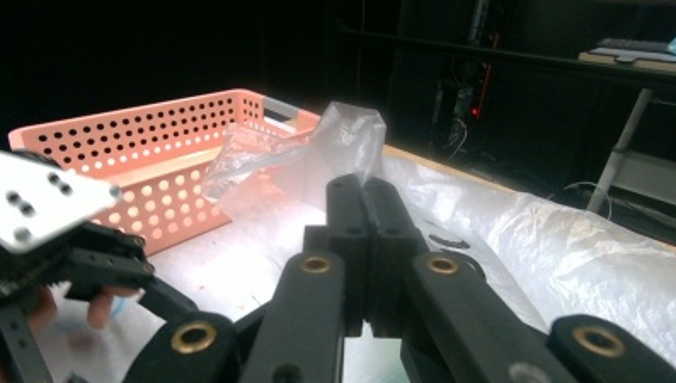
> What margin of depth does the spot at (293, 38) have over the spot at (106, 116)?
around 94 cm
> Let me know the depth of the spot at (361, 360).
around 25 cm
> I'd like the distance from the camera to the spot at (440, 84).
around 184 cm
